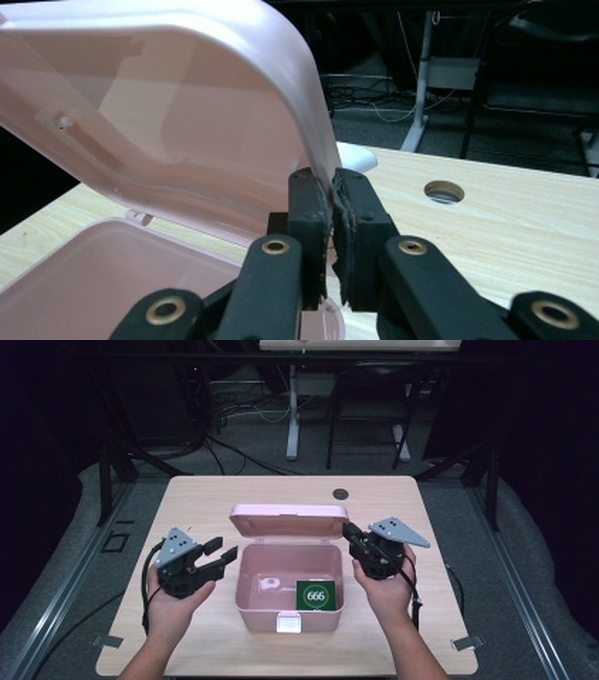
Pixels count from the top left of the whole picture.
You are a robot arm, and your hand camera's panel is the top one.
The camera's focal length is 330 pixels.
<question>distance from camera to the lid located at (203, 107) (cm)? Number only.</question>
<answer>16.1</answer>
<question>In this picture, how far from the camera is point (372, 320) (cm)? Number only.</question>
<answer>30.0</answer>
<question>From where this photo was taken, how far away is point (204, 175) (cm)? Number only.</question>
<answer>20.1</answer>
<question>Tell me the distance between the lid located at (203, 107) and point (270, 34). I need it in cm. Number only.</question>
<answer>8.3</answer>
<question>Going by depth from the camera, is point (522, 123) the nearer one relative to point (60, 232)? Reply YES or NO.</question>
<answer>NO</answer>
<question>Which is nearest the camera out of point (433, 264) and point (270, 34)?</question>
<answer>point (433, 264)</answer>
